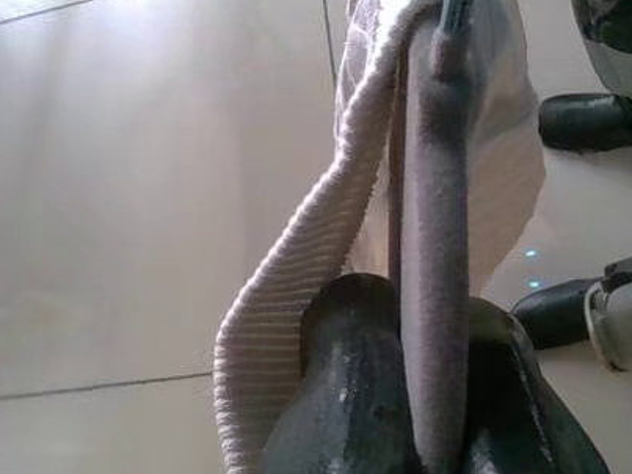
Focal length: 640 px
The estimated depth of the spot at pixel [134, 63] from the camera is 90 cm.
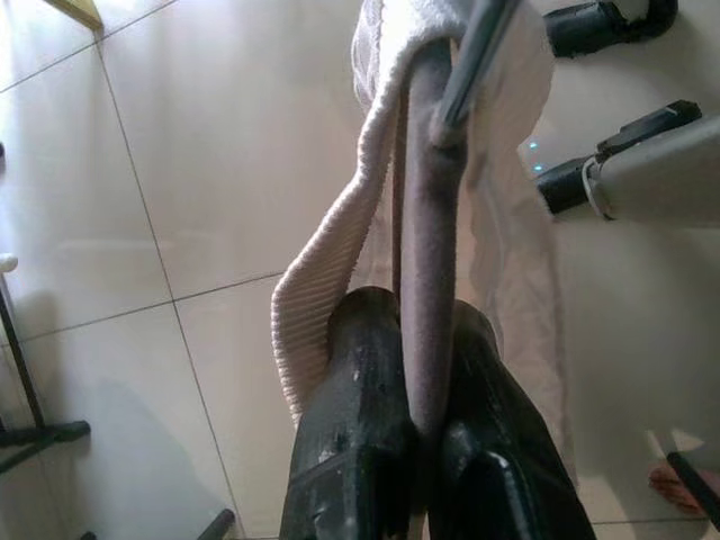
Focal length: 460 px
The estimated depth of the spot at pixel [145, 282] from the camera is 97 cm.
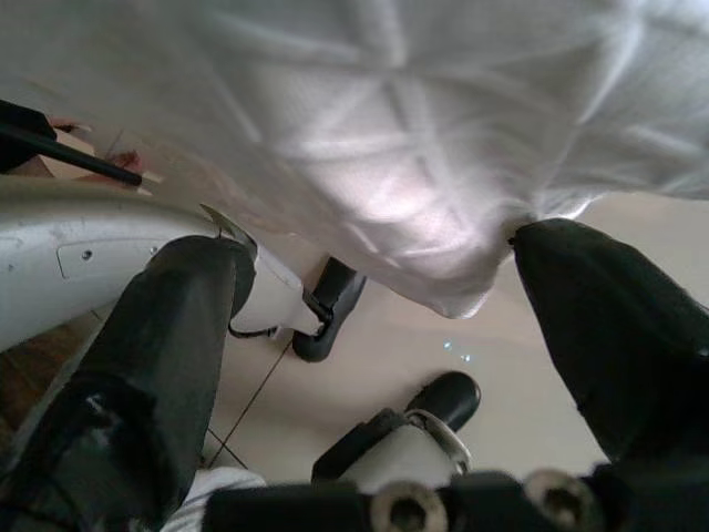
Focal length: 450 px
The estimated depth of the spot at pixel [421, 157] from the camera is 8 cm.
